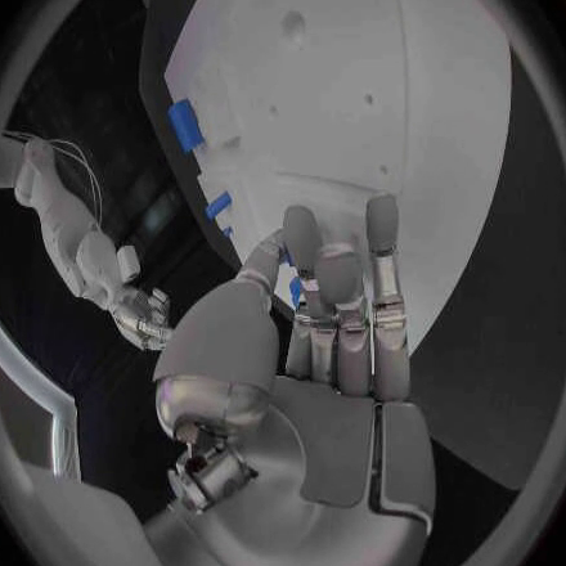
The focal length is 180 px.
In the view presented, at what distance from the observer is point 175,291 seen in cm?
114.5

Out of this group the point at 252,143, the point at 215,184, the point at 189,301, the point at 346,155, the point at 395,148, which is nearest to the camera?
the point at 395,148

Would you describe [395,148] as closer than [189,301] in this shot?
Yes

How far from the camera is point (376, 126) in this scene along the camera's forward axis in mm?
72

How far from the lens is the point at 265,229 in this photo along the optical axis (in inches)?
8.47

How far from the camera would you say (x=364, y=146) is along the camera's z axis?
8.3cm

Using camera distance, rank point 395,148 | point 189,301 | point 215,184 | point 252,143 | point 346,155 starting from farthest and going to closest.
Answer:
1. point 189,301
2. point 215,184
3. point 252,143
4. point 346,155
5. point 395,148

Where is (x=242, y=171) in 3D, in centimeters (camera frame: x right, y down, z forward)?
(-4.6, -10.1, 18.0)

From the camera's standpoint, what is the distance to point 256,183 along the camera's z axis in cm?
17.5

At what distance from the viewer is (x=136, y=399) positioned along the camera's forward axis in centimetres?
69.7

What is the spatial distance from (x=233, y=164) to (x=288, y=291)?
17.3 centimetres

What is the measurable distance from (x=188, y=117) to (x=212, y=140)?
0.222 ft

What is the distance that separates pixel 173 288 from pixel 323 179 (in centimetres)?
136.2

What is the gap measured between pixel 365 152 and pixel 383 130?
16mm

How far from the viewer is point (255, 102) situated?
0.111 m

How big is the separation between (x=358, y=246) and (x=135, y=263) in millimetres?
338

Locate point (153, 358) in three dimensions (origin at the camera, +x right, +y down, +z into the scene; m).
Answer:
(-0.774, 0.366, 0.845)

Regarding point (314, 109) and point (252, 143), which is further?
point (252, 143)

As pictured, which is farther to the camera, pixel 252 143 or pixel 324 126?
pixel 252 143

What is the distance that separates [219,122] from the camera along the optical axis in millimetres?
146

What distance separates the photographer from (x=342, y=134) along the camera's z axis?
0.286 feet

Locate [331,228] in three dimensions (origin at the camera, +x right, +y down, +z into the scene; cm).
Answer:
(4.0, -3.6, 14.0)

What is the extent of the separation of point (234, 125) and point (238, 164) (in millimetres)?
40
